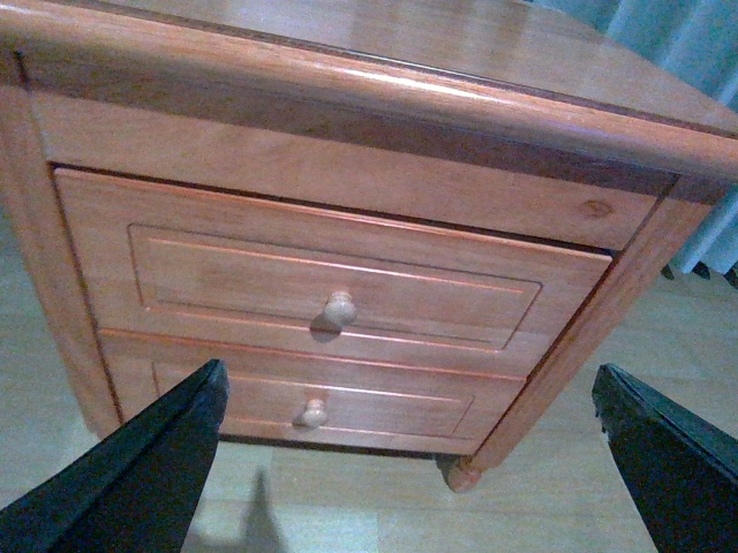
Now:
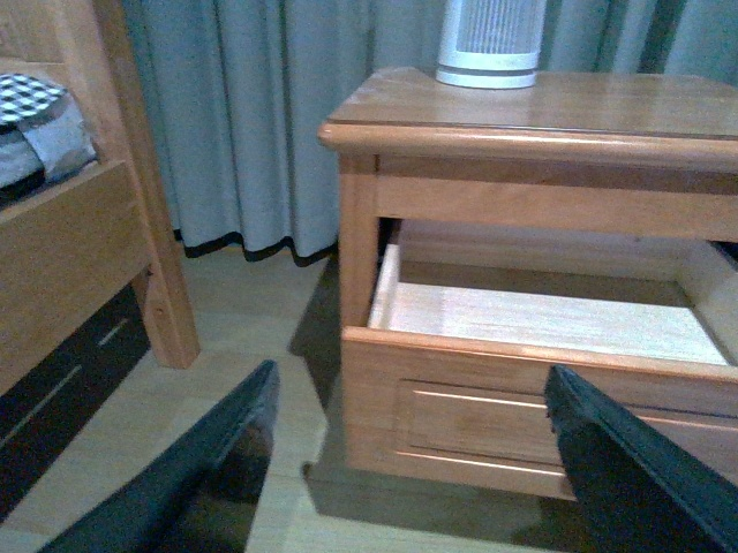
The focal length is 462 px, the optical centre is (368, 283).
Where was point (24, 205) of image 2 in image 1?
out of view
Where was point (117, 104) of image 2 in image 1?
out of view
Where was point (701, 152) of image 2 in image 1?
[710, 157]
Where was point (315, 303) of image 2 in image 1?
hidden
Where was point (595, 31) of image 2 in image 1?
out of view
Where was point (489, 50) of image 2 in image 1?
out of view
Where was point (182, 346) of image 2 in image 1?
out of view
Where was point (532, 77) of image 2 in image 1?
out of view
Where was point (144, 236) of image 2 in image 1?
out of view
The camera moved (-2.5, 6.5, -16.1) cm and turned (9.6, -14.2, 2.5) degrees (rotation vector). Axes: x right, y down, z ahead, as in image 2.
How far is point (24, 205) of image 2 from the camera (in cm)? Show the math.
In image 1: out of view, so can't triangulate
Depth ≈ 49.6 cm
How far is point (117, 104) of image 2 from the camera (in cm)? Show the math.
In image 1: out of view, so can't triangulate
Depth ≈ 59.2 cm
